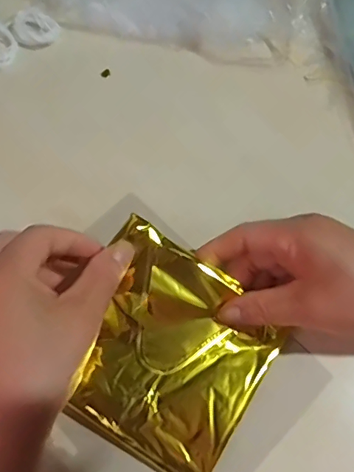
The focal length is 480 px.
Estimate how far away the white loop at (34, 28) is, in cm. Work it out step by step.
Edge pixels: (9, 28), (60, 28)
Actual size ≈ 4.5 cm
Apparent size = 60 − 9 = 51 px
Depth = focal length × actual size / apparent size = 480 × 4.5 / 51 = 42.4 cm
